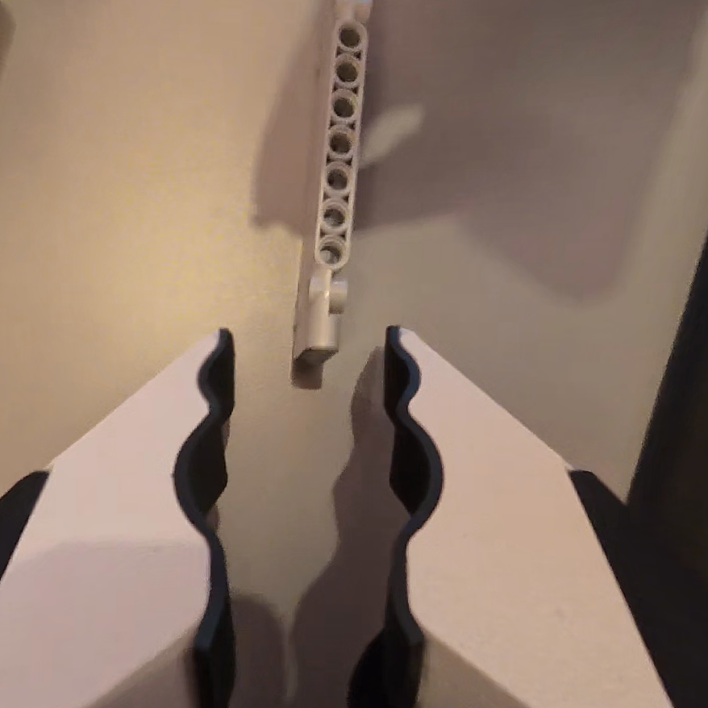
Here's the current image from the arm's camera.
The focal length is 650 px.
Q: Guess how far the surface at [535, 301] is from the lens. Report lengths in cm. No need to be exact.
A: 18 cm.
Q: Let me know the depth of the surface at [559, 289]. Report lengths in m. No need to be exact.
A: 0.19 m.
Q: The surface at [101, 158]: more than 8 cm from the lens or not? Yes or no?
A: Yes.
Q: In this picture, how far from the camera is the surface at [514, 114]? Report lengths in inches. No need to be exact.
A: 8 in.
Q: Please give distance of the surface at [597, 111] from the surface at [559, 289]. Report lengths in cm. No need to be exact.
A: 5 cm.
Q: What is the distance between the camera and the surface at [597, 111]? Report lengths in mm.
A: 199 mm.
